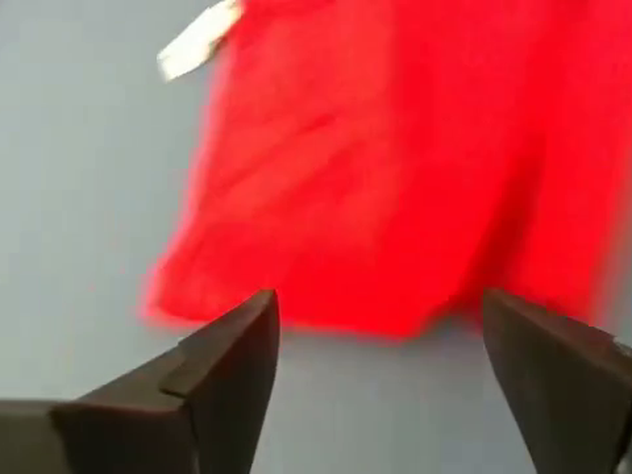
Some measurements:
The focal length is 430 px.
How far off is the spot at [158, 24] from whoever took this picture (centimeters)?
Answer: Roughly 31.1 cm
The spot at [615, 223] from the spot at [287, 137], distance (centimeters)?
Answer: Roughly 15.0 cm
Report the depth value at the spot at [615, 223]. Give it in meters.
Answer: Roughly 0.147 m
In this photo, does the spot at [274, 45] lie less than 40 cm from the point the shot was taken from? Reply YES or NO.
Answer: YES
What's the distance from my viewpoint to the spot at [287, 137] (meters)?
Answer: Roughly 0.221 m
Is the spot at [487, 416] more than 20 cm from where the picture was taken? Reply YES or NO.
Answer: NO
